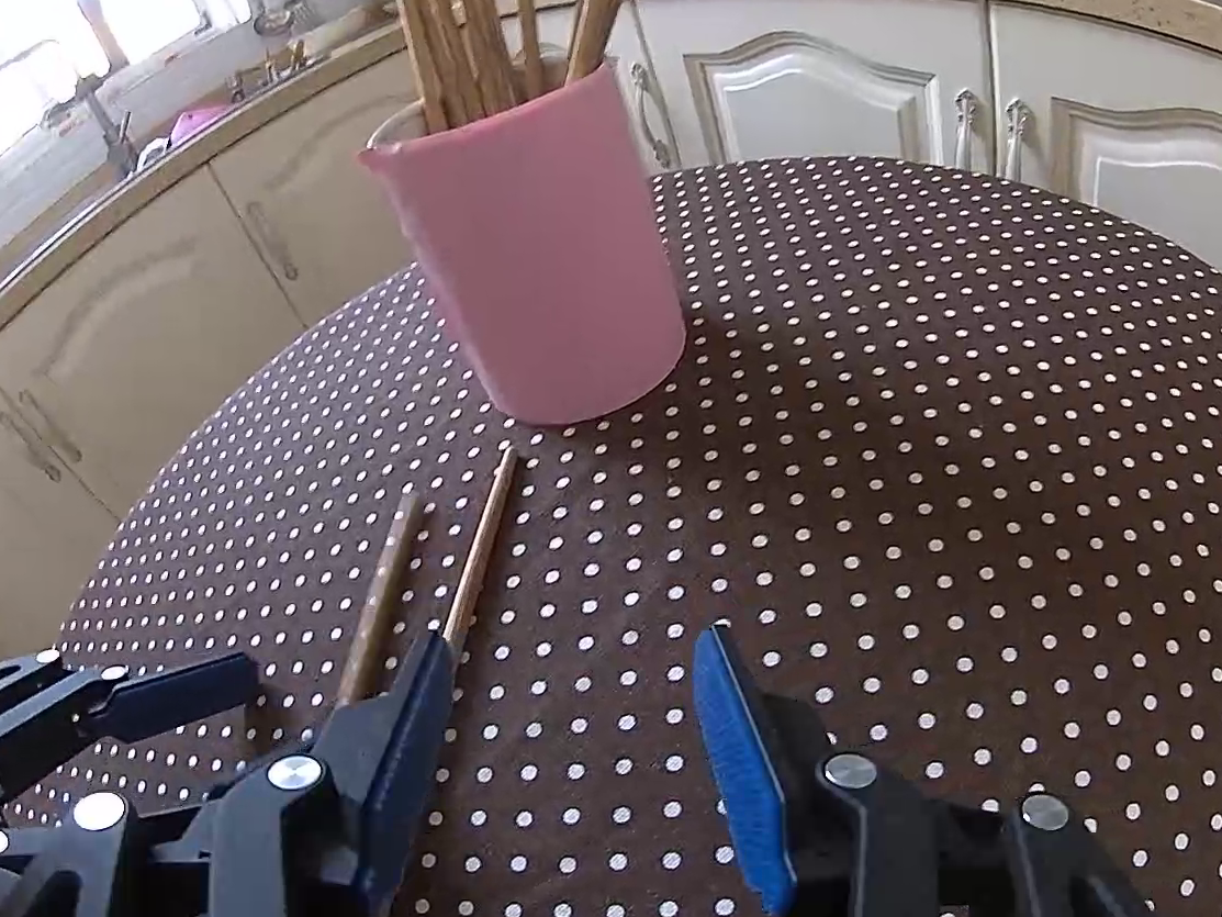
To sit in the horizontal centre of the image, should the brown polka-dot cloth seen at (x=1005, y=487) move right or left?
left
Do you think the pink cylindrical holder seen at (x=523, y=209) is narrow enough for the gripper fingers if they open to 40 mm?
no
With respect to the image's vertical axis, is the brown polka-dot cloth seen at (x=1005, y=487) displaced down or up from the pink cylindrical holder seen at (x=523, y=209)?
down
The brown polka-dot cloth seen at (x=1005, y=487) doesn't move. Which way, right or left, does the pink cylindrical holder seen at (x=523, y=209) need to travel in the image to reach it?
right
